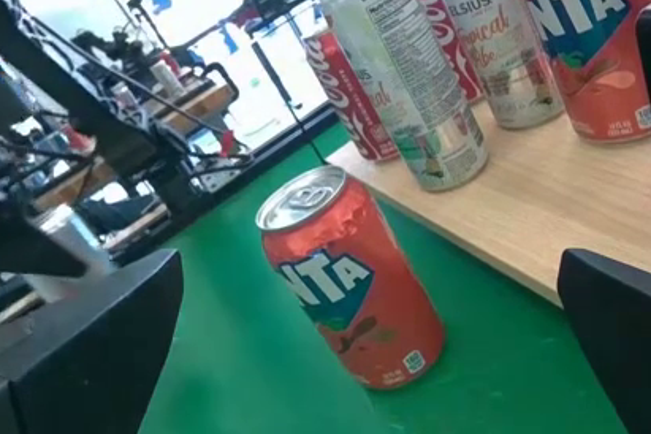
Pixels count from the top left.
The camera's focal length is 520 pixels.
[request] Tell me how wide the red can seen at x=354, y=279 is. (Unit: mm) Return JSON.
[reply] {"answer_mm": 60}
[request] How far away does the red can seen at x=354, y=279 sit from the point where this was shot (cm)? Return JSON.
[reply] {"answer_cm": 25.3}
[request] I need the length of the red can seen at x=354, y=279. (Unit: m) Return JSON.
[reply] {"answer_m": 0.133}
